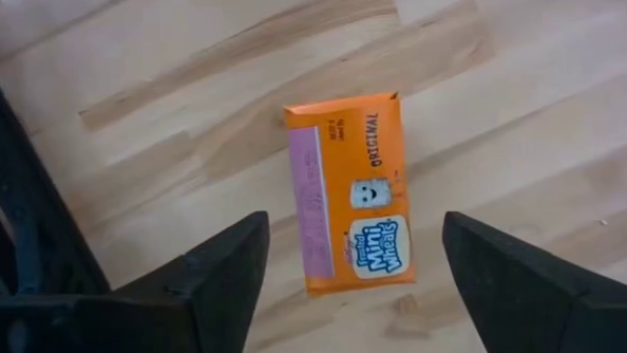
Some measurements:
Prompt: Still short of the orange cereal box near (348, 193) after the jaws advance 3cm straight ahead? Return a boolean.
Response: false

